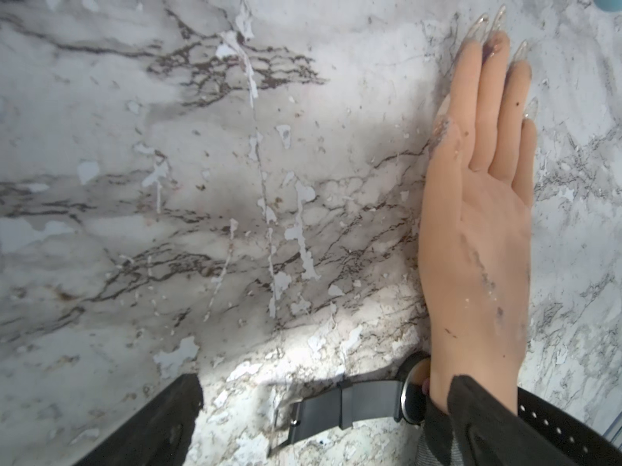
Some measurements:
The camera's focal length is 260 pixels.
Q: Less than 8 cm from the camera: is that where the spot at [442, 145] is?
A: Nope.
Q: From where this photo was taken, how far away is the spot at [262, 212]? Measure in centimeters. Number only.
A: 11.6
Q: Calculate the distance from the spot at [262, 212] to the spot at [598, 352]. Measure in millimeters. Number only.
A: 459
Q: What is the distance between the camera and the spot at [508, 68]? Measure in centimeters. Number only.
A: 18.2
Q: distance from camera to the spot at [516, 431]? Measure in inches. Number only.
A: 2.4
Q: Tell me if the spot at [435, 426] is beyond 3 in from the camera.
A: Yep.
